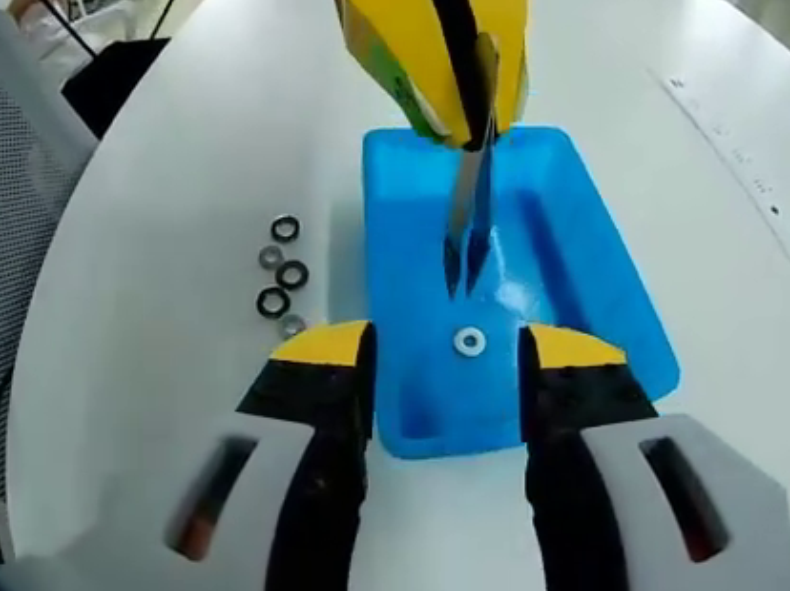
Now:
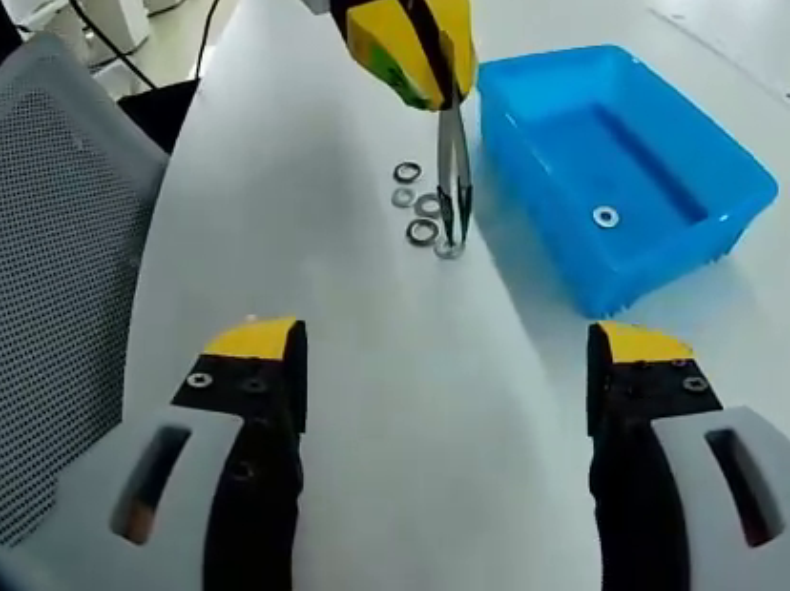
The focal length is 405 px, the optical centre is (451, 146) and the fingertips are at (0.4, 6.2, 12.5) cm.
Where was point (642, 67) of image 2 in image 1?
[580, 165]
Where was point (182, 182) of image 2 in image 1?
[102, 190]
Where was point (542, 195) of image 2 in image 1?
[395, 301]
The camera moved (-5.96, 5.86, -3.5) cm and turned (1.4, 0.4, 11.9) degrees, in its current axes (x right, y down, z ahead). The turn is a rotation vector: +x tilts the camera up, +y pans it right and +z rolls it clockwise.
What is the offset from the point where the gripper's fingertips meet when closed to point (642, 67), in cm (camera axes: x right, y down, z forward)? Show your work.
Same point in image 1: (580, 165)
Lens distortion: too large to triangulate
Depth by eye ≈ 25.7 cm
Right of the camera ≈ 13.4 cm
Down from the camera ≈ -5.5 cm
From the fingertips = (right, down, depth) - fingertips = (13.4, -5.5, 25.7) - (0.4, 6.2, 12.5) = (13.0, -11.7, 13.2) cm
Between the fingers? no
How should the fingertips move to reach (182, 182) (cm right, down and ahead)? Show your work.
Same point in image 1: (102, 190)
Lens distortion: too large to triangulate
Depth by eye ≈ 25.8 cm
Right of the camera ≈ -20.5 cm
Down from the camera ≈ 2.7 cm
From the fingertips = (right, down, depth) - fingertips = (-20.5, 2.7, 25.8) - (0.4, 6.2, 12.5) = (-20.9, -3.5, 13.3) cm
Between the fingers? no
